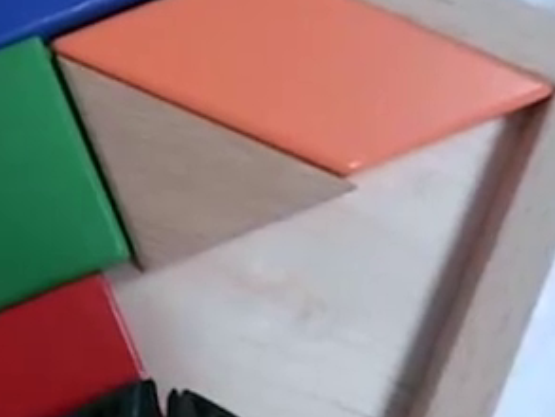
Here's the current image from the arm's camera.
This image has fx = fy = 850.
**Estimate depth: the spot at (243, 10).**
That's 14 centimeters.

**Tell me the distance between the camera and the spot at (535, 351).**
About 15 centimeters from the camera.

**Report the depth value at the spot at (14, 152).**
It's 14 centimeters away.

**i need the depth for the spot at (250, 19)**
That's 14 centimeters.

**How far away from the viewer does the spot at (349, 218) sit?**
Depth: 15 centimeters.

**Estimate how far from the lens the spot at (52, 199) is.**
The camera is 14 centimeters from the spot at (52, 199).

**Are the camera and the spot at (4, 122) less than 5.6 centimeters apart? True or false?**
false

